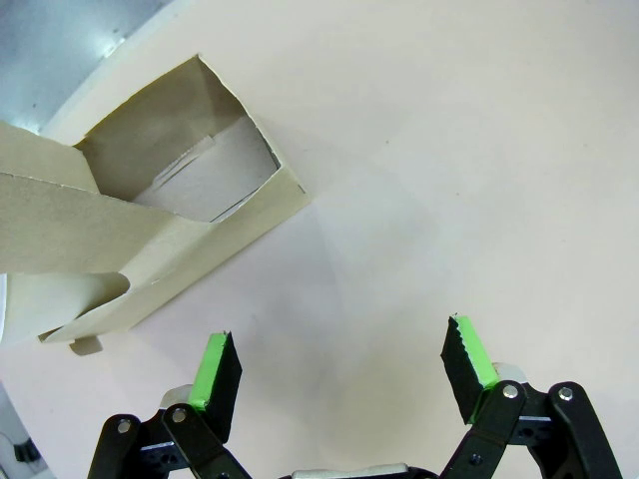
Estimate the distance between the camera and point (318, 39). Use centimeters. No need to be exact. Leave out the unit.
25

distance camera the open brown cardboard carrier seen at (222, 236)
Use centimeters. No need to be exact. Leave out the unit.
21

Please tell me the depth of point (499, 195) as seen from the camera. Use centimeters. No need to be exact. Leave out the unit.
23

distance from camera to point (558, 70) (centimeters)? No need to be exact. Leave out the unit.
22

What depth does the camera see point (418, 329) at (centimeters)? No need to be exact. Leave out the unit.
23

How far back from the lens is point (345, 276) (centimeters)? No need to be exact. Leave out the unit.
24

Point (352, 116) is how far from the camera (centimeters)? No need to be exact. Leave out the unit.
24

Tell me the distance from the camera to point (414, 28). Use centimeters. No need to be exact. Leave out the unit.
24

